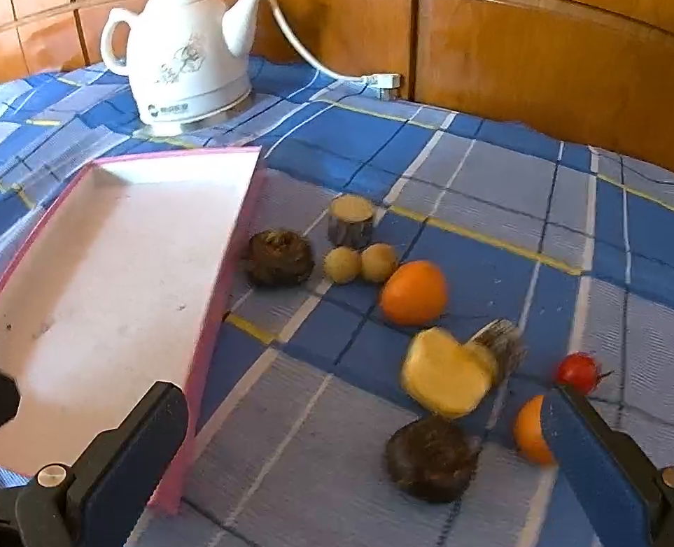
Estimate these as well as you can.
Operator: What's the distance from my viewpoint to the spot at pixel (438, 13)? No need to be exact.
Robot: Depth: 17 inches.
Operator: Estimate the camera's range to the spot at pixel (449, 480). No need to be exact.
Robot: Maybe 7 inches.
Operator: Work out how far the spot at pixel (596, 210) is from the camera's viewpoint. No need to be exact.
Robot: 13 inches.
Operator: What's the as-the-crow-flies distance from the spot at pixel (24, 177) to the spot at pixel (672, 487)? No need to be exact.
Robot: About 23 inches, straight-line.
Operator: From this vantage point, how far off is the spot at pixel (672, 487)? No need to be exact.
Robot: 2 inches or so.
